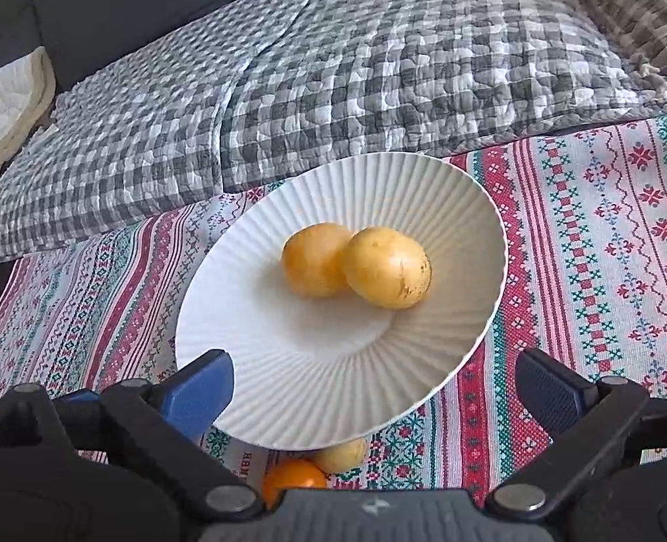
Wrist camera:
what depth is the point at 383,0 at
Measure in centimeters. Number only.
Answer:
51.4
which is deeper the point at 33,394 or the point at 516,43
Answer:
point at 516,43
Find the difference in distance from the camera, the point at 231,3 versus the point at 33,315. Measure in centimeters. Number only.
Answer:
28.4
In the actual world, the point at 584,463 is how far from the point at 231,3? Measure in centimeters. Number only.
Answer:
91.4
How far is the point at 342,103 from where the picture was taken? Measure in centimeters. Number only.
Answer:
39.2
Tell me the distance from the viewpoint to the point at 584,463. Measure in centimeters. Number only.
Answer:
6.2
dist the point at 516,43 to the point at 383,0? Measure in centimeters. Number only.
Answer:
24.2
